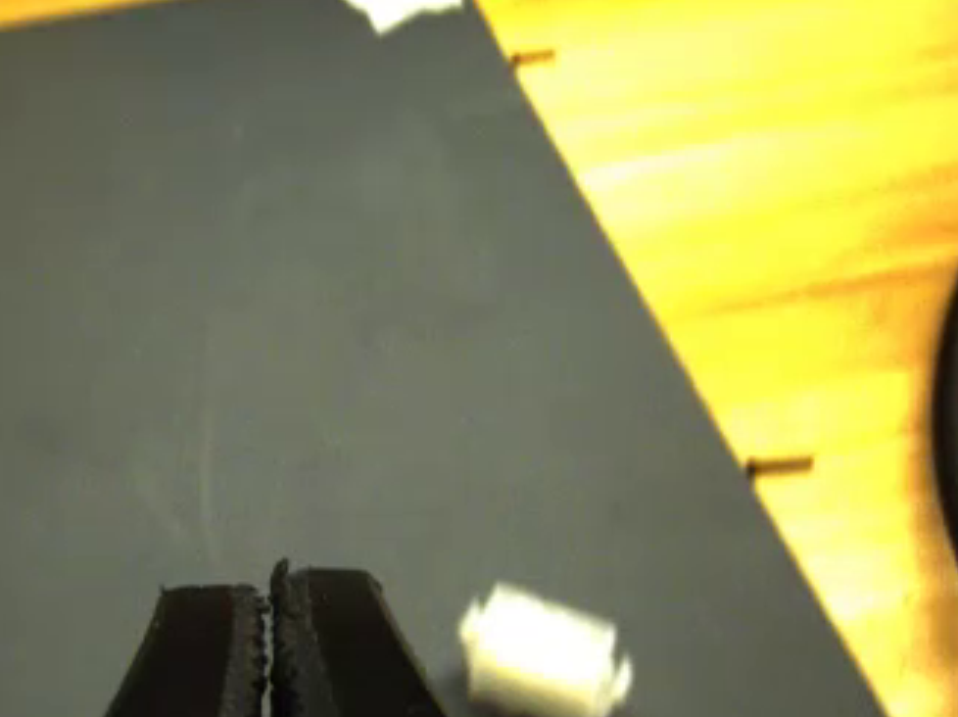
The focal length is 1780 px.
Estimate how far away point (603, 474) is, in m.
0.31
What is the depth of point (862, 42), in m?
0.38
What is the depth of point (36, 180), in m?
0.38
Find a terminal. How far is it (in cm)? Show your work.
Position in the image: (545, 656)
Edge pixels: (455, 628), (628, 696)
Size in the image = √((628 − 455)² + (696 − 628)²) = 186 px
Physical size ≈ 2.9 cm
Distance = focal length × physical size ÷ size in the image = 1780 × 2.9 ÷ 186 = 27.8 cm
